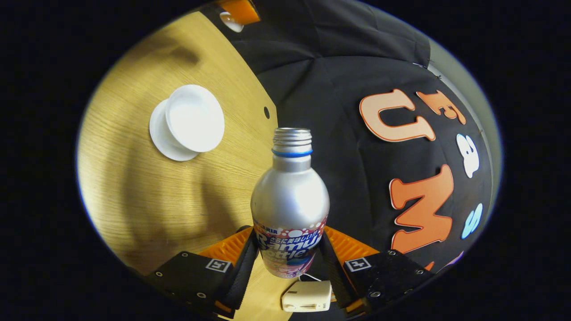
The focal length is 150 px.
How far is the point at (342, 119) away from the point at (326, 138)?
1: 2.4 cm
2: 1.1 cm
3: 11.1 cm
4: 5.1 cm
3

From the camera, how far is the point at (176, 179)?
1: 20.7 cm
2: 14.4 cm
2

Could you estimate how far the point at (399, 148) is from the camera?
1: 38.4 cm
2: 57.3 cm
1

Depth reading at the point at (333, 105)?
1: 34.2 cm
2: 52.4 cm
3: 22.4 cm
2

How far apart, point to point, are the point at (204, 171) and the point at (399, 148)?
1: 11.5 cm
2: 55.5 cm
3: 25.3 cm
4: 121.6 cm
2

What is the depth value of the point at (326, 138)?
1: 221.5 cm
2: 50.5 cm
3: 105.7 cm
4: 464.0 cm
2

Out of the point at (342, 119) and the point at (204, 171), which is closer in?
1: the point at (342, 119)
2: the point at (204, 171)
2

